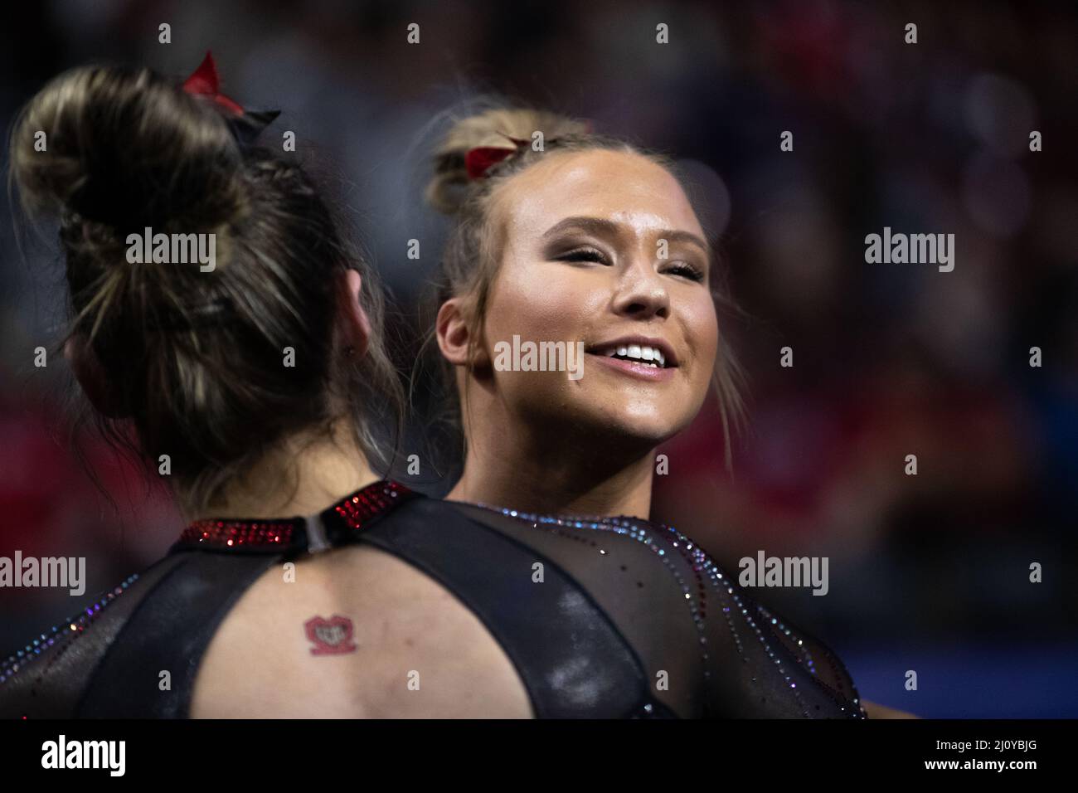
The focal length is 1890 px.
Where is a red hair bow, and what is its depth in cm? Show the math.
Pixel: (226, 104)
Edges: (194, 70), (261, 131)
Size in pixels = sqrt((261 - 194)^2 + (131 - 70)^2) = 91 px
True size ≈ 5.2 cm
Distance from the camera = focal length * true size / size in pixels = 1890 * 5.2 / 91 = 108.0 cm
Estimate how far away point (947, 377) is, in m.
1.590
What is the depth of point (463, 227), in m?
1.345
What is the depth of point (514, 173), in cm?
132.0
